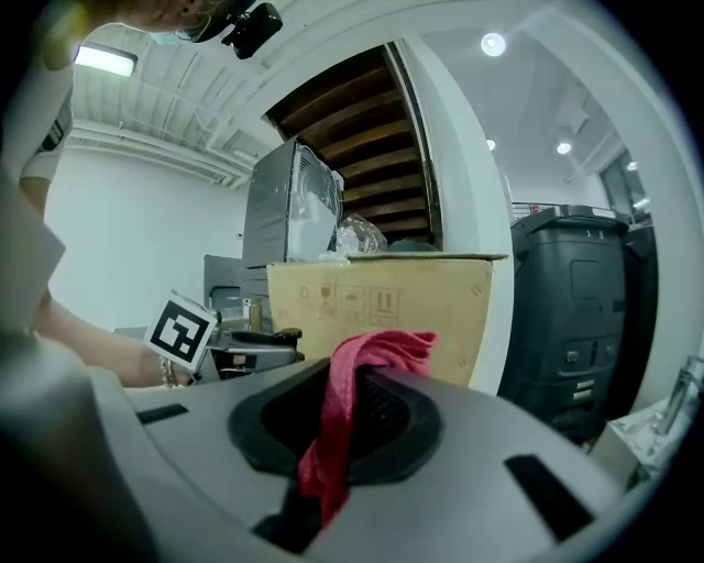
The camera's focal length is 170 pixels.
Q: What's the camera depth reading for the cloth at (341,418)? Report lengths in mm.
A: Roughly 81 millimetres.
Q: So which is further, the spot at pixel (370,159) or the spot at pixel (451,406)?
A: The spot at pixel (370,159), it's more distant.
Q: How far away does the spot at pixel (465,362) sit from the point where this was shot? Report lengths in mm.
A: Its depth is about 221 millimetres.
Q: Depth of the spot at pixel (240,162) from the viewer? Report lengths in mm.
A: Approximately 1654 millimetres.
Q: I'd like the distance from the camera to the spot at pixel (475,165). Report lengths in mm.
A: That's 359 millimetres.
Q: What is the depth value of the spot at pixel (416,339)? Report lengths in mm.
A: The spot at pixel (416,339) sits about 106 millimetres away.
